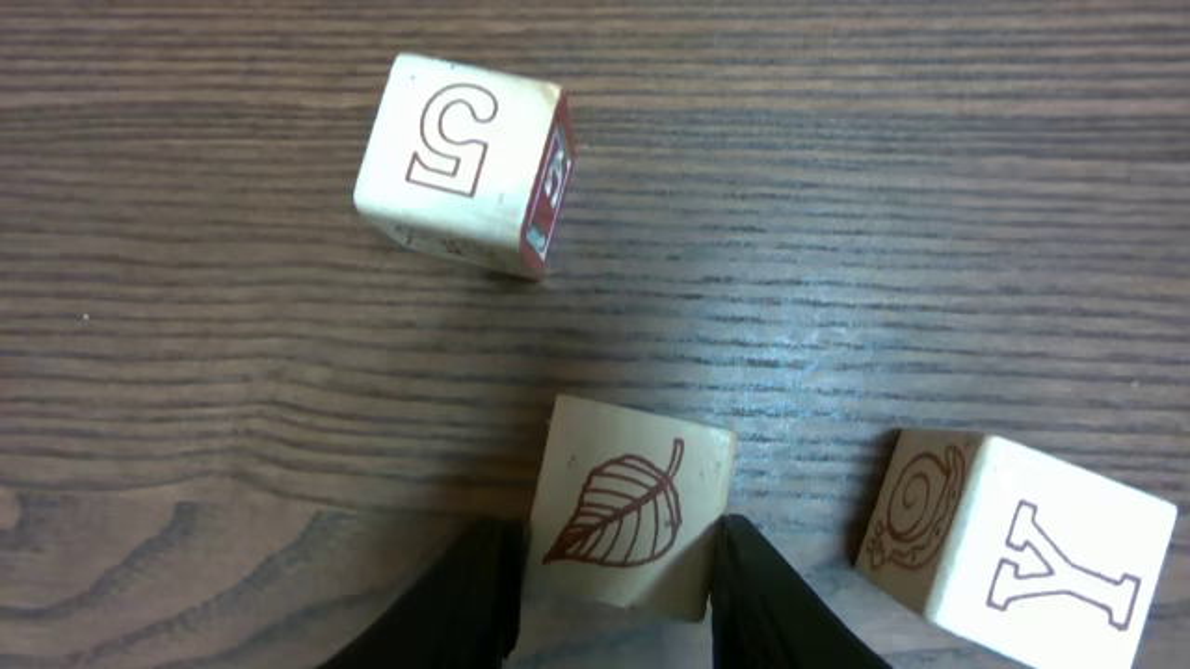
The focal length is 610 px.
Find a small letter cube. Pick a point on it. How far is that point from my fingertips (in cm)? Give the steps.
Where the fingertips would meet: at (592, 549), depth ≈ 9.5 cm
Small letter cube: at (634, 482), depth ≈ 9.3 cm
Ahead = object depth - fingertip depth = 9.3 - 9.5 = -0.2 cm
Right of the fingertips ≈ 0.7 cm
Down from the fingertips ≈ -1.1 cm
Total distance = sqrt(ahead^2 + right^2 + down^2) = sqrt((-0.2)^2 + 0.7^2 + (-1.1)^2) = 1.3 cm
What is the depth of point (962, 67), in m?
0.133
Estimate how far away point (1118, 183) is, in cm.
12.8
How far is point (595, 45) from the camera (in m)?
0.138
